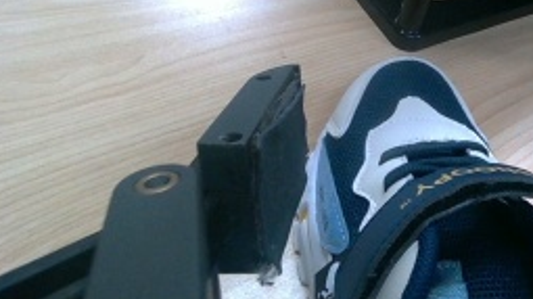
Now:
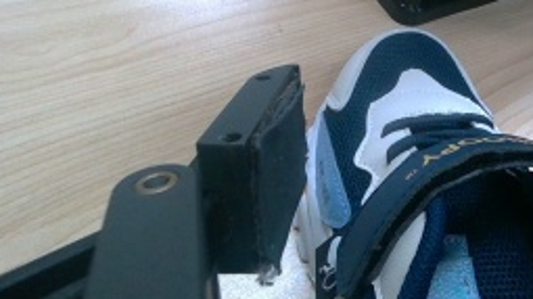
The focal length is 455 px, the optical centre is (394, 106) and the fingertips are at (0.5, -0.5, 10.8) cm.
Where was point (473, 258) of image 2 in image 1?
[467, 283]
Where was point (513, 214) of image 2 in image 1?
[506, 240]
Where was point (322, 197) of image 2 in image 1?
[322, 223]
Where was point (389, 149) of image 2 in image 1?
[387, 176]
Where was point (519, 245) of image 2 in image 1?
[512, 271]
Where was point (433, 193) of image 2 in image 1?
[427, 222]
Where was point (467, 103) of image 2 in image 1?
[463, 130]
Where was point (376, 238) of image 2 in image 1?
[371, 265]
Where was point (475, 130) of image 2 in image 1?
[469, 158]
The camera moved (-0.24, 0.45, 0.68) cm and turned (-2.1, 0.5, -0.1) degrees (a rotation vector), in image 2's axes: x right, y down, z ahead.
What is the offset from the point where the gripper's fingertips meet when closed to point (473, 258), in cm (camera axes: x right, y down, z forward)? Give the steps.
Match in image 1: (467, 283)
Lens distortion: small
Corrected for the turn = (467, 283) rotated by (2.1, -0.5, 0.1) degrees = (462, 264)
Disparity in x = 462 − 473 = -11 px
Pixels from centre = 462 − 394 = 68 px
Depth = (focal length × move right − pixels from centre × move ahead) ÷ disparity = (455 × (-0.24) − 68 × 0.68) ÷ (-11) = (-109.2 − 46.24) ÷ (-11) = -155.44 ÷ (-11) = 14.1 cm
Right of the camera = (x − centre x) × depth ÷ focal length = (473 − 394) × 14.1 ÷ 455 = 2.4 cm
Down from the camera = (y − centre y) × depth ÷ focal length = (258 − 106) × 14.1 ÷ 455 = 4.7 cm
Offset = (right, down, depth) − fingertips = (2.4, 4.7, 14.1) − (0.5, -0.5, 10.8) = (1.9, 5.2, 3.3) cm
Between the fingers? no
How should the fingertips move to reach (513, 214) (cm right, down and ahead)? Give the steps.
Match in image 1: (506, 240)
Lens distortion: small, but the point shifts too little to triangulate reliably
Estimated depth ≈ 15.1 cm
Right of the camera = (x − centre x) × depth ÷ focal length = (513 − 394) × 15.1 ÷ 455 = 3.9 cm
Down from the camera = (y − centre y) × depth ÷ focal length = (214 − 106) × 15.1 ÷ 455 = 3.6 cm
Offset = (right, down, depth) − fingertips = (3.9, 3.6, 15.1) − (0.5, -0.5, 10.8) = (3.4, 4.1, 4.3) cm
Between the fingers? no
